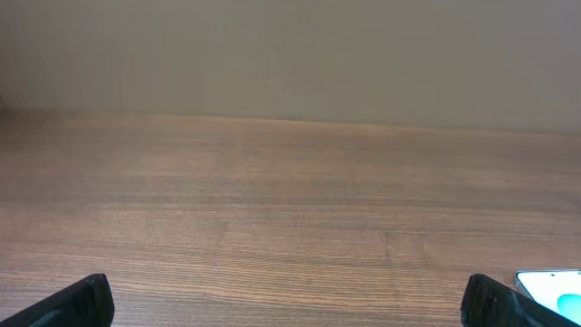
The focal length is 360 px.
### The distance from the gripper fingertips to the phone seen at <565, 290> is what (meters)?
Approximately 0.329 m

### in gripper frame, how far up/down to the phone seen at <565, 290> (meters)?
0.161 m down

